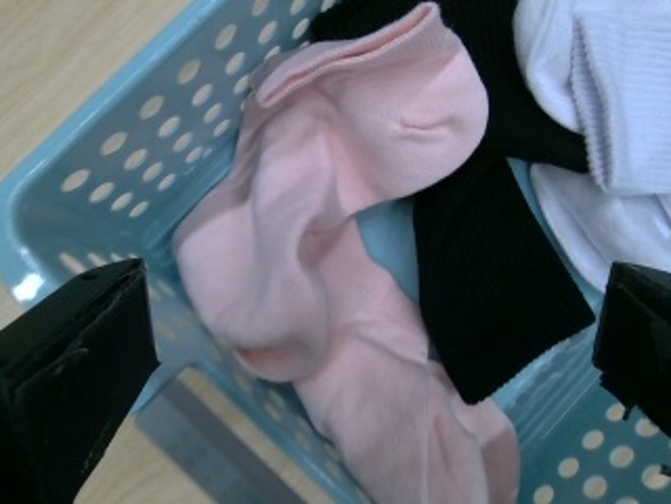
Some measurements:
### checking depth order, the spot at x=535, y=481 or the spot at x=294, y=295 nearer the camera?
The spot at x=294, y=295.

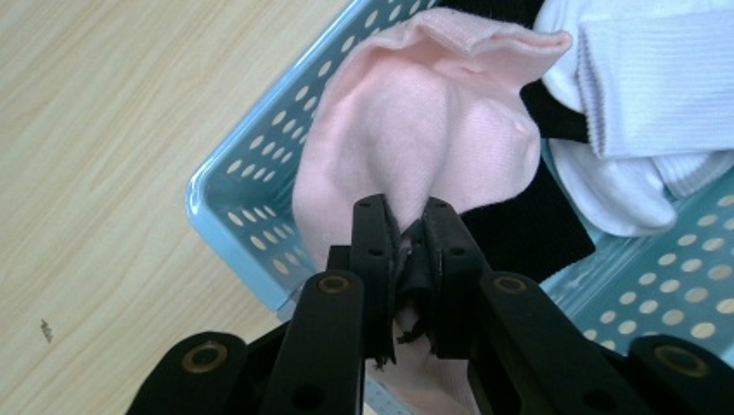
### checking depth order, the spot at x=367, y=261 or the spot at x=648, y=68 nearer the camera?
The spot at x=367, y=261.

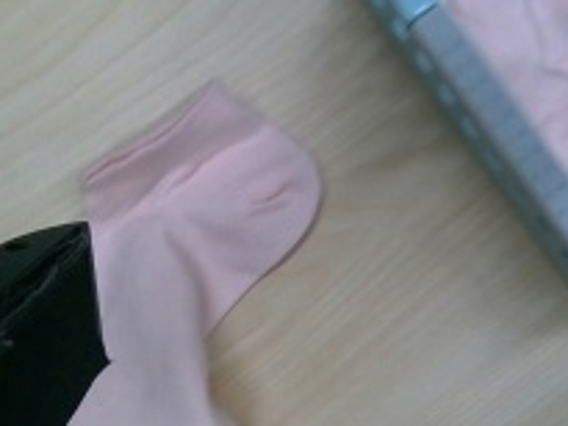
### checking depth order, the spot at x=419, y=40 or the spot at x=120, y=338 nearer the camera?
The spot at x=419, y=40.

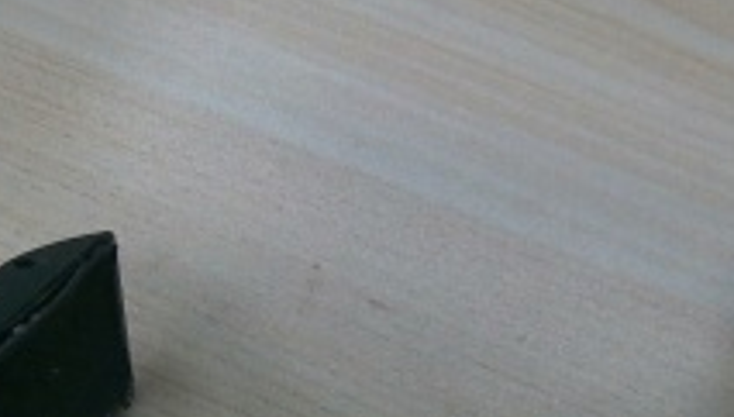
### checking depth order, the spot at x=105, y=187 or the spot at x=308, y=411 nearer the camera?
The spot at x=308, y=411.

